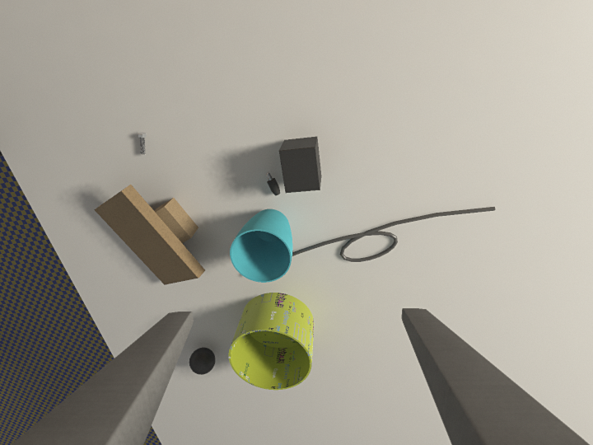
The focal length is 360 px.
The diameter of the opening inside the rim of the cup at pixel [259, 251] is 0.07 metres.
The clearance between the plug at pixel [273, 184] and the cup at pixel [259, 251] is 0.02 metres.
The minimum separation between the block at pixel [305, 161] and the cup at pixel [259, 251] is 0.04 metres.
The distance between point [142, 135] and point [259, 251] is 0.21 metres.
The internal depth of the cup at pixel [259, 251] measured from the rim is 0.08 metres.
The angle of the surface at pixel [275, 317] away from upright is 1 deg.
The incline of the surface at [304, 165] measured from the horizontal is 0 deg.
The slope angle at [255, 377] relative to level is 90 deg.
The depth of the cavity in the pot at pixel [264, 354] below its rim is 0.08 metres.
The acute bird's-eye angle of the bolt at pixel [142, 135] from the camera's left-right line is 81 deg.
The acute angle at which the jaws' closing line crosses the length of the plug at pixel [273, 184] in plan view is 68 deg.
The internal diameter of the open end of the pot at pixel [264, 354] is 0.11 metres.
